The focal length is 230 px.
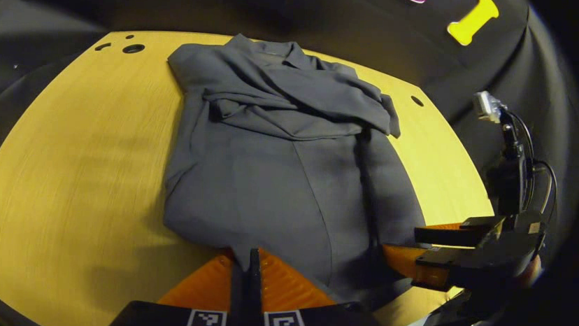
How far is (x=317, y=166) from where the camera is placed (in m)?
0.262

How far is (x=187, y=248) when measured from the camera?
16.5 centimetres

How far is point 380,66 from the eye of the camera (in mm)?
619

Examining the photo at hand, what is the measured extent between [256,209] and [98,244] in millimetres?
156

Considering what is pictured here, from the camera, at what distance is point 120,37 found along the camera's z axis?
355mm

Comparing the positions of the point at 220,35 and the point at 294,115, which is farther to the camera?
the point at 220,35

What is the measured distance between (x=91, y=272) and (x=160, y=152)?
0.164 meters

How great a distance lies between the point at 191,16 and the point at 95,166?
1.489 feet

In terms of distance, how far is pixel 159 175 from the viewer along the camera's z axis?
0.199m

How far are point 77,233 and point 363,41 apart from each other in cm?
72.7

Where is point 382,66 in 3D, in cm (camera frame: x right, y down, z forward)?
(31.6, -34.2, 62.3)

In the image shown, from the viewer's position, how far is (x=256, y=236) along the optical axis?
18.5 centimetres

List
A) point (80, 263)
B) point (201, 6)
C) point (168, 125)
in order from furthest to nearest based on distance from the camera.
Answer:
point (201, 6), point (168, 125), point (80, 263)

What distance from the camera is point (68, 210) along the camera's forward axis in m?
0.133

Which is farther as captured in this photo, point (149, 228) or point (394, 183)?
point (394, 183)

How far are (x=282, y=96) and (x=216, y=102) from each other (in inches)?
3.72

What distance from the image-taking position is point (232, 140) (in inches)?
9.56

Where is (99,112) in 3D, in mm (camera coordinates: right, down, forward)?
(-254, -77, 215)

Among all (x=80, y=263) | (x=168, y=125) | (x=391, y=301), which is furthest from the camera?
(x=168, y=125)

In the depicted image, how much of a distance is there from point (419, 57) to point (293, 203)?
2.336 feet

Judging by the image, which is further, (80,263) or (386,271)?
(386,271)

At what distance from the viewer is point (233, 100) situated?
0.261 meters

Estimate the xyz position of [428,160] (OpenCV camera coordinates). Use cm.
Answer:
(31.1, -0.3, 42.9)
